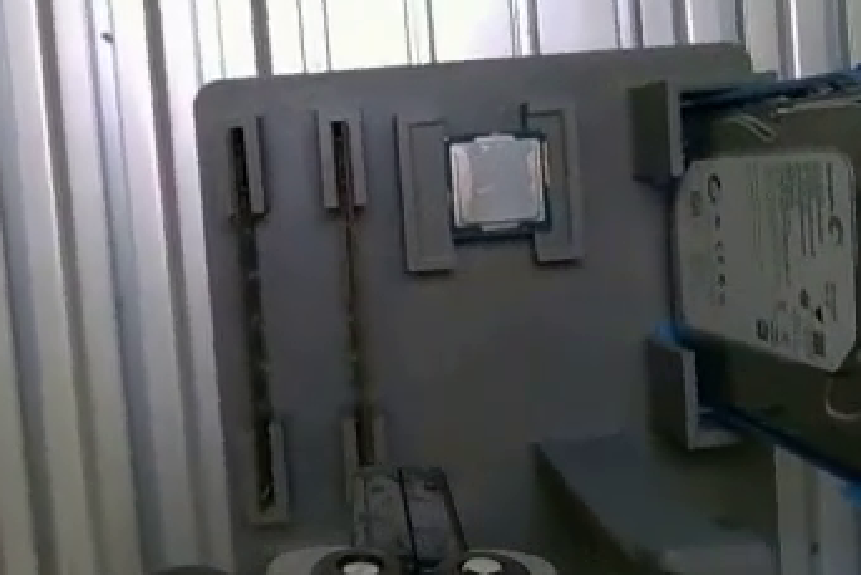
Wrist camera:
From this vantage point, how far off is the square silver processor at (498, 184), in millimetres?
around 354 millimetres
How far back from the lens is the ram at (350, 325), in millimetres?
around 364 millimetres
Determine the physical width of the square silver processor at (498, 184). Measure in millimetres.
around 33 millimetres
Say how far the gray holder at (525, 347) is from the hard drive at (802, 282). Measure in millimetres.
around 114 millimetres
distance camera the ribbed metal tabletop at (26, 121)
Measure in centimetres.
around 36.9 centimetres
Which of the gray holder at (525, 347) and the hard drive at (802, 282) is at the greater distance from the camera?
the gray holder
